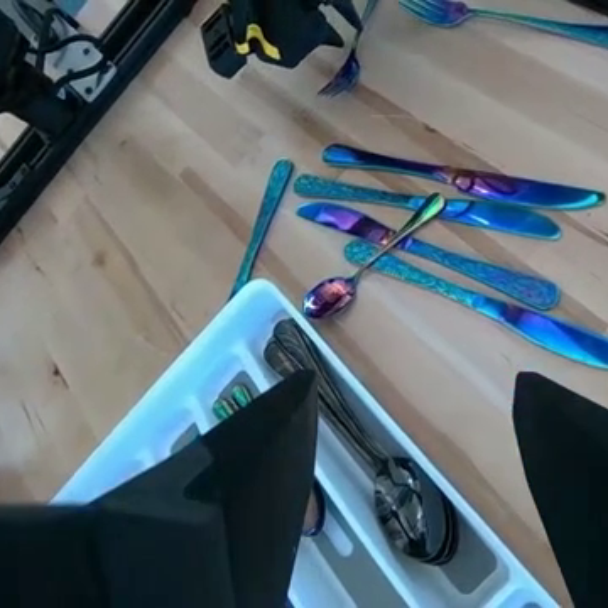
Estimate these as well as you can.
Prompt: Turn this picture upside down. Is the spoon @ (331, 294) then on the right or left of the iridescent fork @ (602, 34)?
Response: right

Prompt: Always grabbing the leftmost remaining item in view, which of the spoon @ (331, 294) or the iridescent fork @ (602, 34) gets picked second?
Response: the iridescent fork

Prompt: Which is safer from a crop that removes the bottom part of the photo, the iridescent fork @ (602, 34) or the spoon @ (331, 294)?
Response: the iridescent fork

